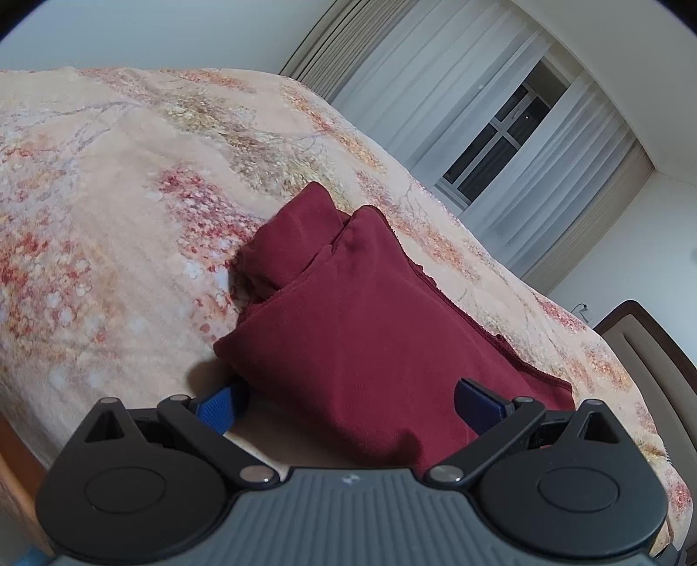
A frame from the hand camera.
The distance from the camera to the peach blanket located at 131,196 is 0.145 meters.
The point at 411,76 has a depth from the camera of 2.122 meters.
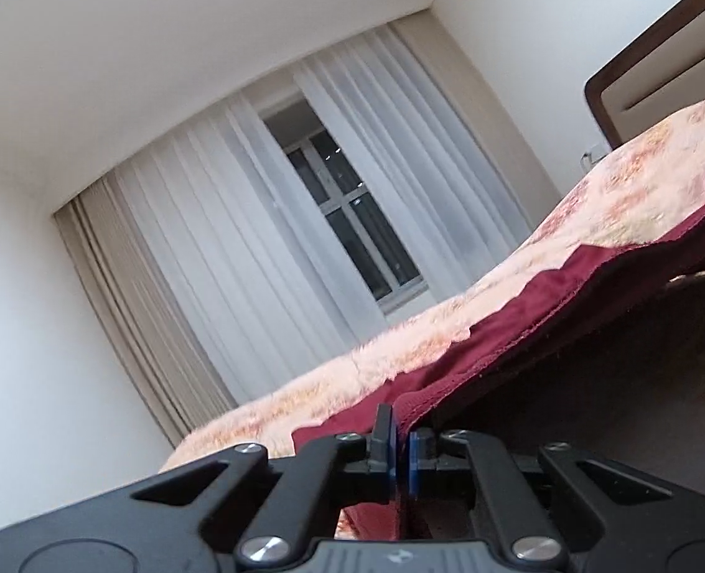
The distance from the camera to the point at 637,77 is 1.638 meters.
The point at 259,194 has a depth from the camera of 2.997 meters.
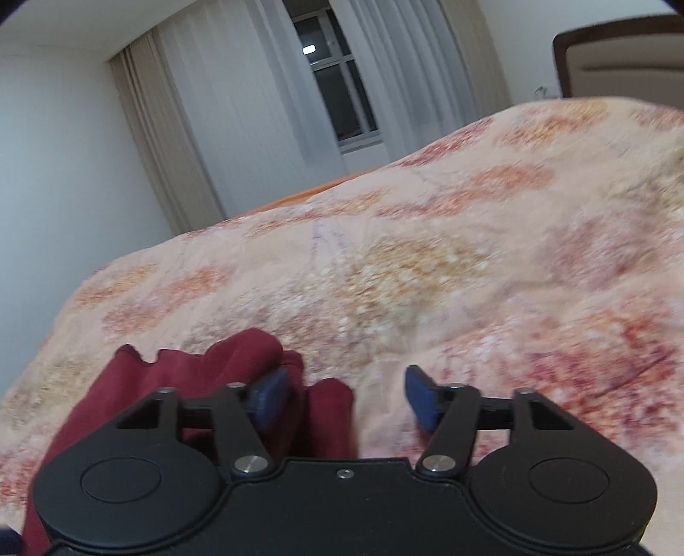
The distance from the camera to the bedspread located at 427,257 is 0.296 meters.
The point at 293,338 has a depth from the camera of 0.272 meters.
